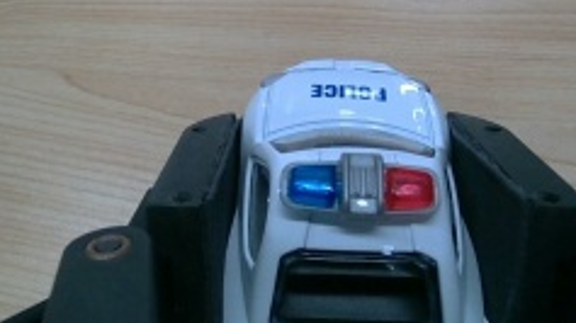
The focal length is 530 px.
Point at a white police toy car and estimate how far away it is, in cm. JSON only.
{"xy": [356, 299], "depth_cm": 7.4}
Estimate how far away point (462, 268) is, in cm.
8.0
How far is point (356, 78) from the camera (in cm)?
9.3
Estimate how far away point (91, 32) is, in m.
0.205
